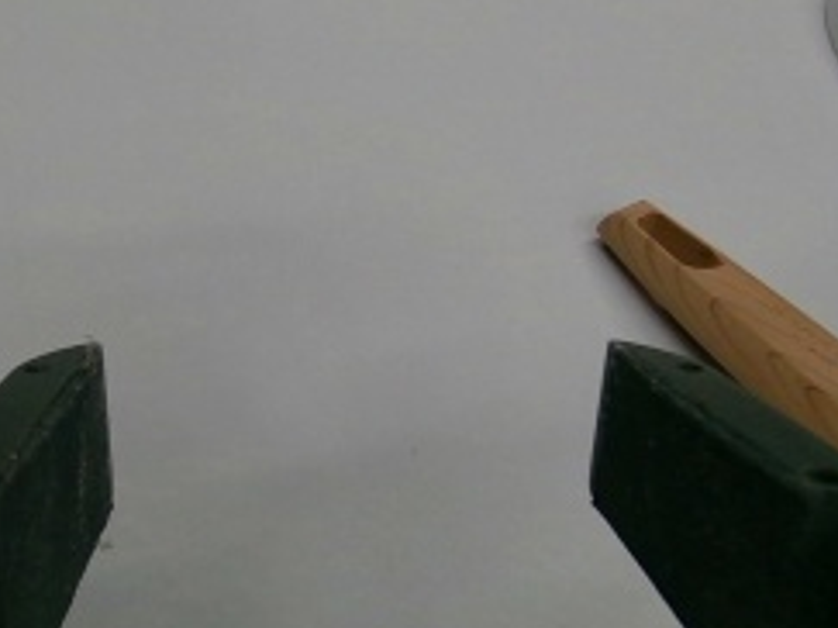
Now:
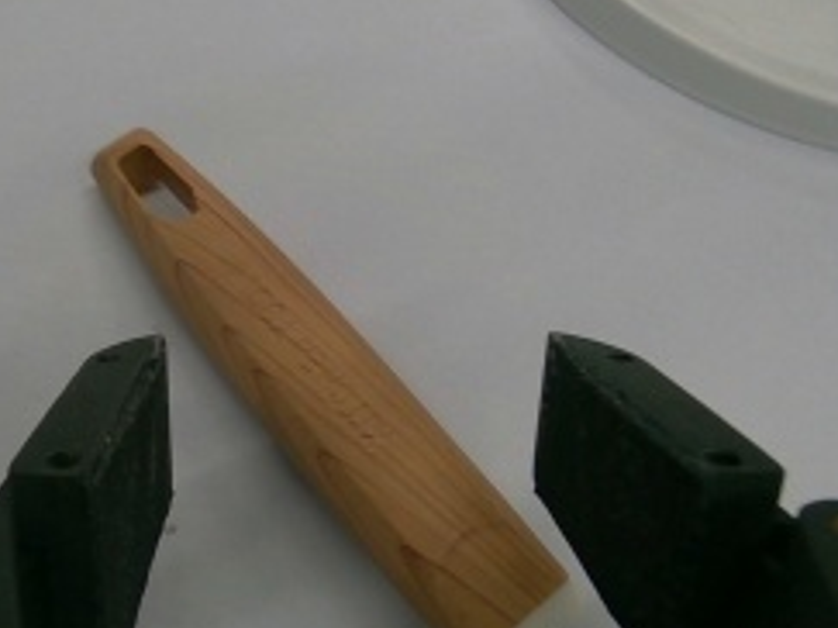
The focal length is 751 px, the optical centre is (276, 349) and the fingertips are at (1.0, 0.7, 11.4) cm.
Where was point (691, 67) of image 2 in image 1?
out of view
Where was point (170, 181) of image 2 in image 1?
[682, 242]
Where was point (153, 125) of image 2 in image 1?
[653, 201]
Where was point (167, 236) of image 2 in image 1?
[699, 280]
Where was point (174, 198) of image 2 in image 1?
[695, 254]
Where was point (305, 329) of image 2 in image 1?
out of view
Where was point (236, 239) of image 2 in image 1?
[763, 290]
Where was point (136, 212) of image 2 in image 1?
[661, 260]
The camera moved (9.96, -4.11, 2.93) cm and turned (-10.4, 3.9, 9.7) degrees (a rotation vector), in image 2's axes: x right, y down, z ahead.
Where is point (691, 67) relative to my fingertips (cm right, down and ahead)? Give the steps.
Match in image 1: out of view, so can't triangulate
Depth by eye ≈ 18.1 cm
Right of the camera = (x − centre x) × depth / focal length = (691 − 276) × 18.1 / 751 = 10.0 cm
Down from the camera = (y − centre y) × depth / focal length = (67 − 349) × 18.1 / 751 = -6.8 cm
Offset = (right, down, depth) − fingertips = (10.0, -6.8, 18.1) − (1.0, 0.7, 11.4) = (9.0, -7.5, 6.7) cm
Would closing now pinch that exact spot? no
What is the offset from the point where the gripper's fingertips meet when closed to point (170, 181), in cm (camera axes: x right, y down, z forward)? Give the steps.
Match in image 1: (682, 242)
Lens distortion: small
With the camera's turn undone = (682, 242) rotated by (10.4, -3.9, -9.7) degrees = (602, 39)
Disparity in x = 602 − 170 = 432 px
Pixels from centre = 602 − 276 = 326 px
Depth = (focal length × move right − pixels from centre × move ahead) / disparity = (751 × 9.96 − 326 × 2.93) / 432 = (7479.96 − 955.18) / 432 = 6524.78 / 432 = 15.1 cm
Right of the camera = (x − centre x) × depth / focal length = (170 − 276) × 15.1 / 751 = -2.1 cm
Down from the camera = (y − centre y) × depth / focal length = (181 − 349) × 15.1 / 751 = -3.4 cm
Offset = (right, down, depth) − fingertips = (-2.1, -3.4, 15.1) − (1.0, 0.7, 11.4) = (-3.1, -4.1, 3.7) cm
Would closing now pinch that exact spot? no
